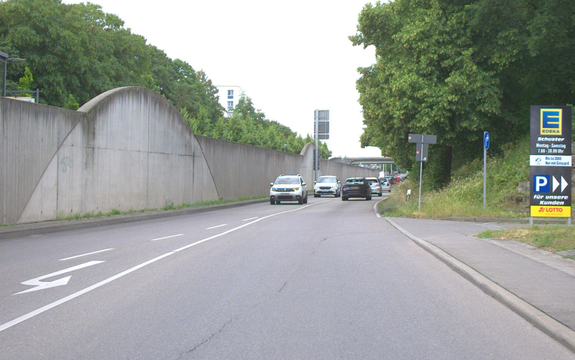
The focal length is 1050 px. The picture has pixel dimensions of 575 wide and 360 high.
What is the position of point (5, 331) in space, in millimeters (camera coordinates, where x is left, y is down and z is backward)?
(2685, 1428, -9981)

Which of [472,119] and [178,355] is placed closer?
[178,355]

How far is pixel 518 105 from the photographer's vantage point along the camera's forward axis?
43940 mm

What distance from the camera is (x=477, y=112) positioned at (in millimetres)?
41512

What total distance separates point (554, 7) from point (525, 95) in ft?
14.8

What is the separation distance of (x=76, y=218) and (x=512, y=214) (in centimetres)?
1377

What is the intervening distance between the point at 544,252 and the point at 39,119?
15029 mm

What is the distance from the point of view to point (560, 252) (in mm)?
18434

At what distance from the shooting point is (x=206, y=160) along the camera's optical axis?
49277 millimetres

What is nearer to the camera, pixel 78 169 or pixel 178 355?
pixel 178 355

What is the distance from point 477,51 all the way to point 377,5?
17.9 feet

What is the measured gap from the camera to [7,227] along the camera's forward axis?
25.9 meters

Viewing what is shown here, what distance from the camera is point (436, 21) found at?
4369 centimetres

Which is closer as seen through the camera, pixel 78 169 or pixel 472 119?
pixel 78 169

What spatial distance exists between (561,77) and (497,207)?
10.4 metres

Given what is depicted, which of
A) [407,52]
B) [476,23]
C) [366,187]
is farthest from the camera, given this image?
[366,187]

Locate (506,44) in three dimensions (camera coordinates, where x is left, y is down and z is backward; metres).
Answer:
(-8.84, -5.44, -42.31)

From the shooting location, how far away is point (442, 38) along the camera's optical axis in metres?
42.9

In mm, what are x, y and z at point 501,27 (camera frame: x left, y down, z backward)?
(-8561, -6070, -42016)

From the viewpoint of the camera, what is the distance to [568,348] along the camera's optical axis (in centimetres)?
905

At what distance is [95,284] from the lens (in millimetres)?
14223

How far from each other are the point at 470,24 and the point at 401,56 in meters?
3.30

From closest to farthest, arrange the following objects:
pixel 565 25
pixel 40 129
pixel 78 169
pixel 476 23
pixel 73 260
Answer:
pixel 73 260 < pixel 40 129 < pixel 78 169 < pixel 565 25 < pixel 476 23
